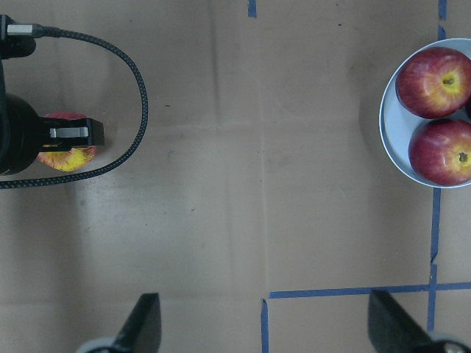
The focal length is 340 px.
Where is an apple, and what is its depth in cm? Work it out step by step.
Pixel: (434, 80)
Endpoints: (433, 47), (433, 118)
Span in pixels = 118 − 47 = 71 px
True span ≈ 7.8 cm
Distance from the camera = focal length × true span / span in pixels = 340 × 7.8 / 71 = 37.4 cm
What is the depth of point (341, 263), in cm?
47.2
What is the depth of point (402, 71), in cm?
39.1
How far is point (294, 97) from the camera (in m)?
0.438
